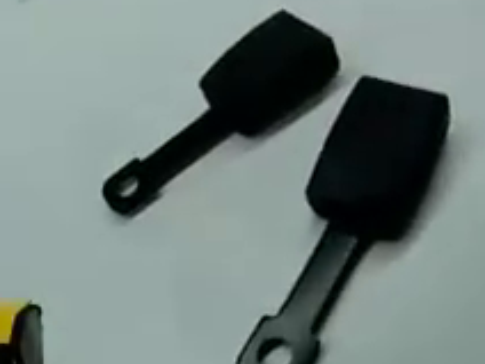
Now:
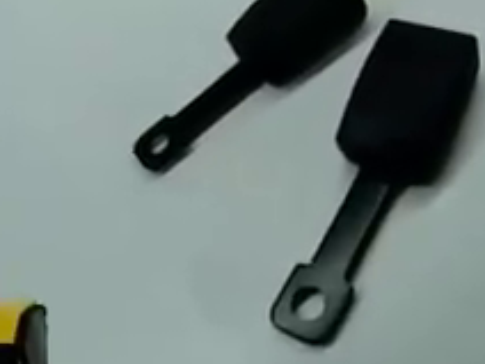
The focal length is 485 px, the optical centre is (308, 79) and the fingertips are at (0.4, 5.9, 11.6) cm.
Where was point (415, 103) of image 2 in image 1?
[386, 161]
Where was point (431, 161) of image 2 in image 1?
[400, 217]
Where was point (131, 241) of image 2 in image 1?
[98, 282]
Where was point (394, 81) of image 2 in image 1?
[365, 138]
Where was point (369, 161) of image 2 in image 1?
[338, 215]
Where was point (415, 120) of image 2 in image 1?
[385, 177]
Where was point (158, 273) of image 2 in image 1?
[125, 317]
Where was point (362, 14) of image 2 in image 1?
[335, 68]
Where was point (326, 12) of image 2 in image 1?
[299, 65]
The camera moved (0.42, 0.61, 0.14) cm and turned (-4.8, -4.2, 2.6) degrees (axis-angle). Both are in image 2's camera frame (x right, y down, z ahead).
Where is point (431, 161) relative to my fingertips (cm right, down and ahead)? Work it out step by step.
In image 1: (400, 217)
Lens distortion: too large to triangulate
Estimated depth ≈ 20.7 cm
Right of the camera ≈ 5.4 cm
Down from the camera ≈ 3.6 cm
From the fingertips = (right, down, depth) − fingertips = (5.4, 3.6, 20.7) − (0.4, 5.9, 11.6) = (5.0, -2.3, 9.1) cm
Between the fingers? no
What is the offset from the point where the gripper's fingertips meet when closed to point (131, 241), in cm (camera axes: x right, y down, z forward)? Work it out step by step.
In image 1: (98, 282)
Lens distortion: too large to triangulate
Estimated depth ≈ 23.0 cm
Right of the camera ≈ -9.2 cm
Down from the camera ≈ 8.4 cm
From the fingertips = (right, down, depth) − fingertips = (-9.2, 8.4, 23.0) − (0.4, 5.9, 11.6) = (-9.6, 2.5, 11.4) cm
Between the fingers? no
